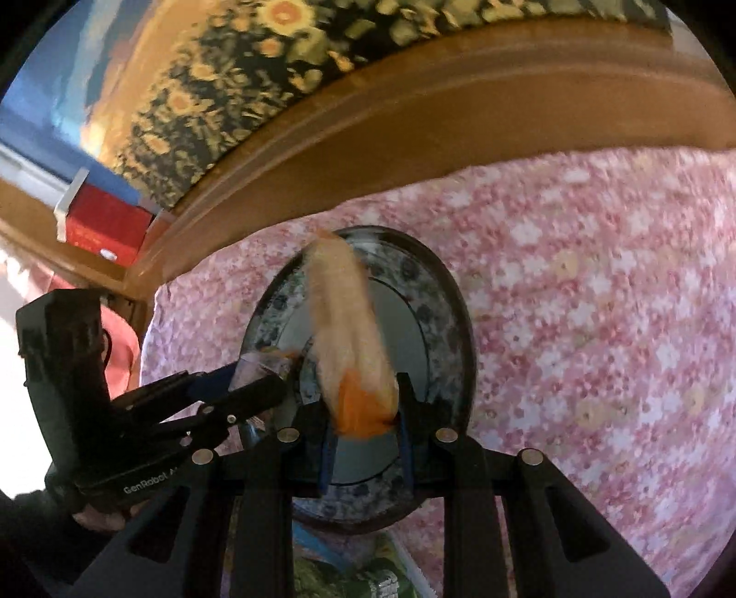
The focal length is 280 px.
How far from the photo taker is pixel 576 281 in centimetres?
9.8

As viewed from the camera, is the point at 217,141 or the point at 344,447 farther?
the point at 217,141

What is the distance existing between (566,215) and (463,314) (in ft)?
0.222

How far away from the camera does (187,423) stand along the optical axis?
10.4 cm

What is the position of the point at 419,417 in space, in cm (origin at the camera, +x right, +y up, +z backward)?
(1.7, -3.7, -8.9)

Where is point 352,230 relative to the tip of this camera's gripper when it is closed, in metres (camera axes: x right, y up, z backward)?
(-0.011, 0.081, -0.032)

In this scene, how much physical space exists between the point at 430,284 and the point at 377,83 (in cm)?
10.3

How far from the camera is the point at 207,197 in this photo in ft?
0.617

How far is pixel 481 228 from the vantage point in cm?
12.3

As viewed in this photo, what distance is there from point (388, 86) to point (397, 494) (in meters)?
0.184

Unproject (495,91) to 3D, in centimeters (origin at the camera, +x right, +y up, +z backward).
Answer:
(5.4, 9.3, -8.7)

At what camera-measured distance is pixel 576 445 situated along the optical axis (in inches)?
3.08

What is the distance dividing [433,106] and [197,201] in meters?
0.201

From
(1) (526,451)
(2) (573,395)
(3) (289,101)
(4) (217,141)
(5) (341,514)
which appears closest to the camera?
(1) (526,451)

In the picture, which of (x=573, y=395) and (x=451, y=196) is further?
(x=451, y=196)

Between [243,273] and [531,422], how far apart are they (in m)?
0.227

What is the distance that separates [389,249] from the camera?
5.74 inches

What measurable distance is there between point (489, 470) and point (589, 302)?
8.2cm

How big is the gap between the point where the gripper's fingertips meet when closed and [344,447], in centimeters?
3.8

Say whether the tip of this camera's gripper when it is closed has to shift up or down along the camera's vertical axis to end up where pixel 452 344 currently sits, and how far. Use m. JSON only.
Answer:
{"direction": "up", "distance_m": 0.021}

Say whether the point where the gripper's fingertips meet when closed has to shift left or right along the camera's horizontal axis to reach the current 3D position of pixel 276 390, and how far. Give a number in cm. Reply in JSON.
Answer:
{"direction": "left", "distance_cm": 5.2}

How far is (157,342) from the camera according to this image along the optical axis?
328mm

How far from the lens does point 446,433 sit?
0.079 m

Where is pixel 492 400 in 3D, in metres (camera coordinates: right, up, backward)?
(0.051, -0.039, -0.105)

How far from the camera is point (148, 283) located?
37.0cm

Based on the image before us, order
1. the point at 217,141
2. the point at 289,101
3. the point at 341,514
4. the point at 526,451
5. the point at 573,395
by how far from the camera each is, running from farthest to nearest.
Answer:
the point at 217,141
the point at 289,101
the point at 341,514
the point at 573,395
the point at 526,451

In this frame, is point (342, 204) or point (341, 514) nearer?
point (341, 514)
